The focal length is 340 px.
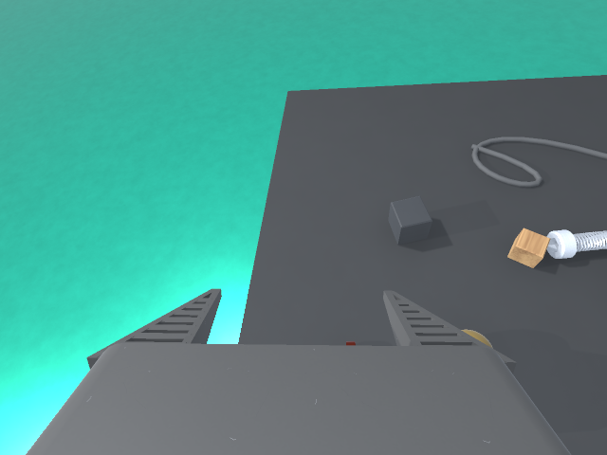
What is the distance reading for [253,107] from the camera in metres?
1.82

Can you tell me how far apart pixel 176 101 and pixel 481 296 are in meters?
1.97

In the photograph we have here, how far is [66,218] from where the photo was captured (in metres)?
1.55

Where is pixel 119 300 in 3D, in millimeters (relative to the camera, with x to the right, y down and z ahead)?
(-688, 275, 1288)

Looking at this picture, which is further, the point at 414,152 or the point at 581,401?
the point at 414,152

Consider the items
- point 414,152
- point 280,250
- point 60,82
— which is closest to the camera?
point 280,250

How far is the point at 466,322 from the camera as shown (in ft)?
1.19

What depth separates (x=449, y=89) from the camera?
0.56 meters

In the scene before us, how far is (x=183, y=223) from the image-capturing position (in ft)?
4.77

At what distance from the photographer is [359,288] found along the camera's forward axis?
0.40 m

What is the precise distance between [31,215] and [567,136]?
1.97 m

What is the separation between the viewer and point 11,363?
1.21m

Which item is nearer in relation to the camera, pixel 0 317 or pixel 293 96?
pixel 293 96

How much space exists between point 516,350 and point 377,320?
13.7 cm

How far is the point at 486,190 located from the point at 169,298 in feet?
3.75

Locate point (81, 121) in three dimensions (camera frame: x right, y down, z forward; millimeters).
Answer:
(-1260, -599, 1948)

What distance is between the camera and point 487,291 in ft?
1.24
